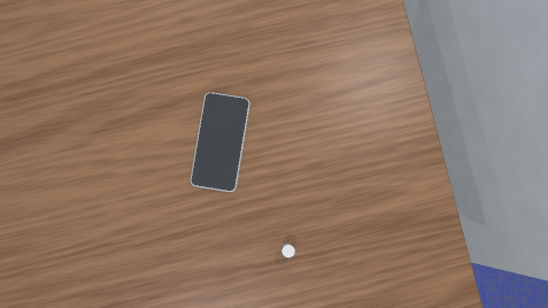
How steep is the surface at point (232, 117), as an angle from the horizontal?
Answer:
0 degrees
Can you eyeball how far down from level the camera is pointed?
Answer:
83 degrees
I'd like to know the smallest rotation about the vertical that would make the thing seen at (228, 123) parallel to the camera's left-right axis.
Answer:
81 degrees
